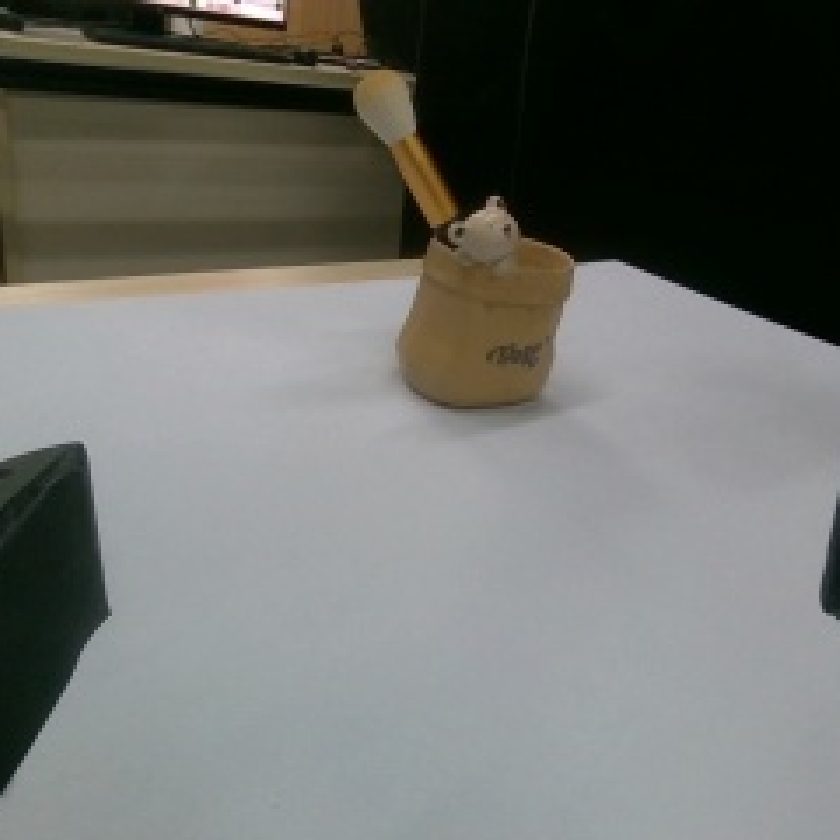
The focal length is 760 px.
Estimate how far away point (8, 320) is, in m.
0.412
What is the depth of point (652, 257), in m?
1.229
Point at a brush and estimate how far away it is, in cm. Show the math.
Location: (383, 92)
Opposite edges: (371, 70), (435, 226)
Size in pixels = √((435 - 371)² + (226 - 70)²) = 169 px
Real size ≈ 7.7 cm
Distance from the camera = focal length × real size / size in pixels = 760 × 7.7 / 169 = 34.6 cm
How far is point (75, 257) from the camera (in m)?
1.528
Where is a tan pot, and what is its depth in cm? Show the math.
Location: (474, 344)
Opposite edges: (413, 304), (556, 338)
Size in pixels = √((556 - 413)² + (338 - 304)²) = 147 px
Real size ≈ 7.5 cm
Distance from the camera = focal length × real size / size in pixels = 760 × 7.5 / 147 = 38.8 cm
